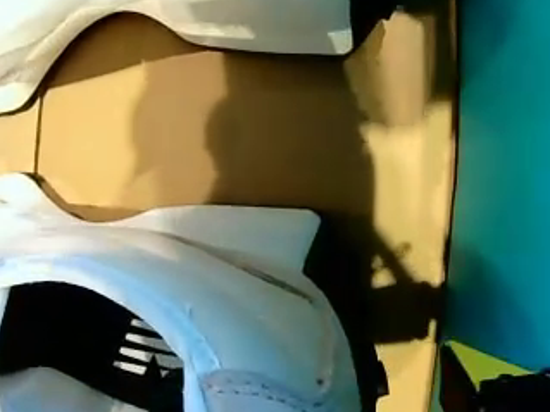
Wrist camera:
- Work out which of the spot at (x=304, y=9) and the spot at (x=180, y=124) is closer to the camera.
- The spot at (x=304, y=9)
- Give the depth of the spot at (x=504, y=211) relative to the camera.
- 9.9 cm
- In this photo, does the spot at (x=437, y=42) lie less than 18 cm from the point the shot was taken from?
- Yes
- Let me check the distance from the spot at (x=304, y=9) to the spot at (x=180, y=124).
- 7.1 cm
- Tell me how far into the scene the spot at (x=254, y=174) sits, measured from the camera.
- 15.2 cm
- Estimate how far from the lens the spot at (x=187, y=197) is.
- 15.6 cm
